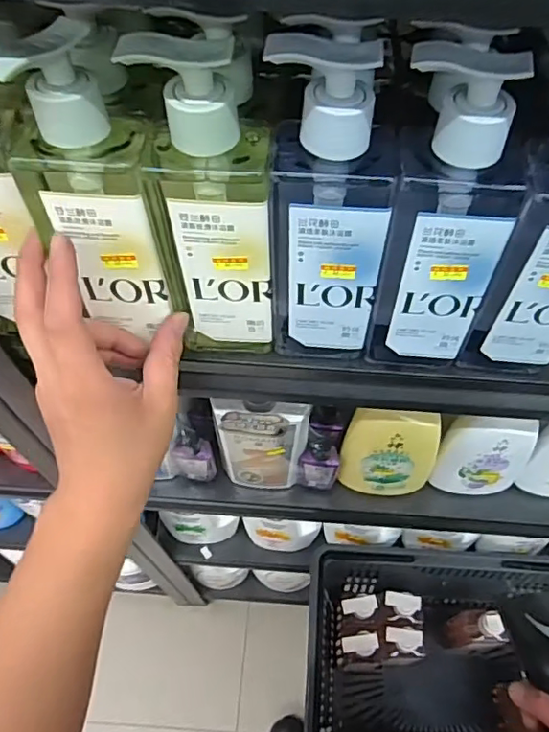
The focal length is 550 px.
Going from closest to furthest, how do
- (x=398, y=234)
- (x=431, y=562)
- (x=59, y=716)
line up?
(x=398, y=234), (x=59, y=716), (x=431, y=562)

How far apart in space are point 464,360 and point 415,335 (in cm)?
5.0

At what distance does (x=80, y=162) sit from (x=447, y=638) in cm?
105.2

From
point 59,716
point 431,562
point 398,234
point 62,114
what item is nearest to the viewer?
point 62,114

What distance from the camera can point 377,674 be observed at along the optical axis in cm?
100.1

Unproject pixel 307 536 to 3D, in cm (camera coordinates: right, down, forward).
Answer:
(5.8, 29.8, 96.8)

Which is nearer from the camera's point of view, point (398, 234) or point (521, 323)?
point (398, 234)

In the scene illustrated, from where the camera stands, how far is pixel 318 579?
2.865 ft

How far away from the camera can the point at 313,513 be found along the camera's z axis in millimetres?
754

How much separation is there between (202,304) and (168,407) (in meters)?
0.073

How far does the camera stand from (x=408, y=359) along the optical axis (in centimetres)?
40.8

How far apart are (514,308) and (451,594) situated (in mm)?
875

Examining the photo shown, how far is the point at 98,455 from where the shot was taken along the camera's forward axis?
0.350 m

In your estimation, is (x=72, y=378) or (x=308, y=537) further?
(x=308, y=537)

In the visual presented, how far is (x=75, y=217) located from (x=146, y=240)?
4.0cm

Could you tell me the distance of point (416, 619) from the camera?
0.881m

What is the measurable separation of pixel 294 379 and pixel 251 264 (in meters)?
0.128

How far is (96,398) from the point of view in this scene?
33.3 centimetres

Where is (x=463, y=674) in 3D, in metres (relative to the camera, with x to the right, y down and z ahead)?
(0.349, 0.570, 1.007)

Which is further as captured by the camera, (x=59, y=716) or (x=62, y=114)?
(x=59, y=716)

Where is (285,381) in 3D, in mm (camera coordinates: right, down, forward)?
(10, 13, 443)

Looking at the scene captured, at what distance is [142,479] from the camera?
36.5cm

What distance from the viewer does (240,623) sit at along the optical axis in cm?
146.0
